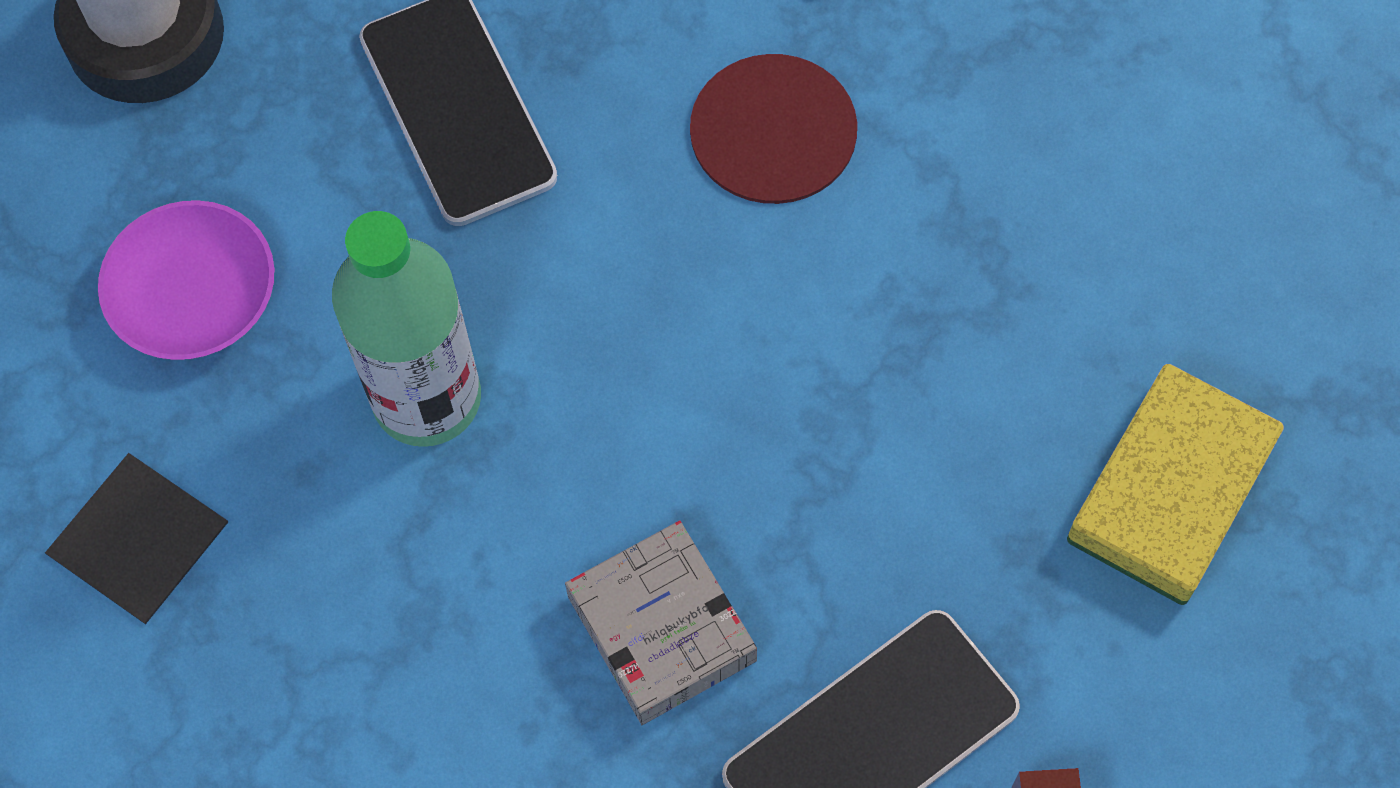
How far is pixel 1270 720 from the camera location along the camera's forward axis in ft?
3.964

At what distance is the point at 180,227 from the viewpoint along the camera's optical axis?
1.319 m

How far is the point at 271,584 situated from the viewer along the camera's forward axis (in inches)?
49.00

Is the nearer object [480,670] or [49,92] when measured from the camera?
[480,670]

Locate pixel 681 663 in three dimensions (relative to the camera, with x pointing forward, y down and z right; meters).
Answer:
(1.196, 0.141, -0.010)

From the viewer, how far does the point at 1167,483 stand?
1.231 meters

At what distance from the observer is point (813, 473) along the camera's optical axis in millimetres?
1265

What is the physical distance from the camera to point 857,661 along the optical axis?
1224 millimetres

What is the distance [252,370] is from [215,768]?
22.9cm

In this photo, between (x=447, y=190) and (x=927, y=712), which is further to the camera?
(x=447, y=190)

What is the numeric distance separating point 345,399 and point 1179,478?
0.463m

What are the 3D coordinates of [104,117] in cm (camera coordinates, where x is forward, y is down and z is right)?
(135.9, -16.4, -35.4)

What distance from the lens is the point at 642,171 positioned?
1.340 meters

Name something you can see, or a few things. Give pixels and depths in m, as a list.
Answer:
- phone (886, 718): 1.203 m
- bowl (186, 280): 1.312 m

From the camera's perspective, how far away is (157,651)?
4.038 ft

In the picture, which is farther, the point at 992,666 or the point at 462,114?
the point at 462,114

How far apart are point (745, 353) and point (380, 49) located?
0.292 meters

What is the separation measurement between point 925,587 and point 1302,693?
0.206m
